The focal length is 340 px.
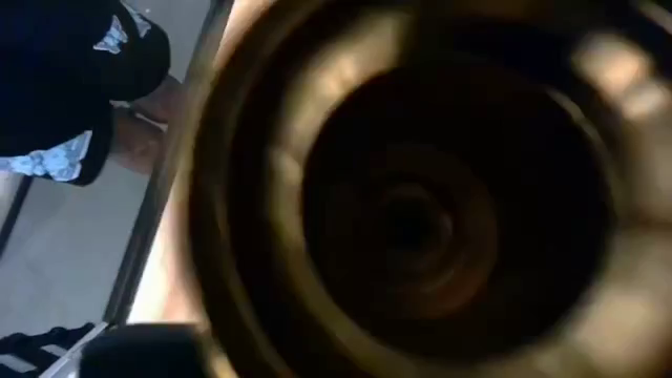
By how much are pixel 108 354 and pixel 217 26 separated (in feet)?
0.99

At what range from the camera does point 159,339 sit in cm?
3.5

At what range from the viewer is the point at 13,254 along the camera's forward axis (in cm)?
123.4

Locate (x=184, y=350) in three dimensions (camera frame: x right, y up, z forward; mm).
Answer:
(-17, -17, 35)

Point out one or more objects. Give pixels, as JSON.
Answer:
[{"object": "brass cup", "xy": [421, 210]}]

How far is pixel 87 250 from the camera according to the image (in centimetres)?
112.4

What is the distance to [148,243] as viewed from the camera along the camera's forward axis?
0.25m

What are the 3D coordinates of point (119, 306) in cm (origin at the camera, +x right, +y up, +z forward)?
(-16.0, -8.4, 24.2)

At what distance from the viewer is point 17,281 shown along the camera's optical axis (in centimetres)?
119.5

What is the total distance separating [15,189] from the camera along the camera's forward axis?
1.32 m

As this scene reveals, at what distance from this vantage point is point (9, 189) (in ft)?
4.33

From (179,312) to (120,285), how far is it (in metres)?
0.06

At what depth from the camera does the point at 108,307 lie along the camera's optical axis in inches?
9.63
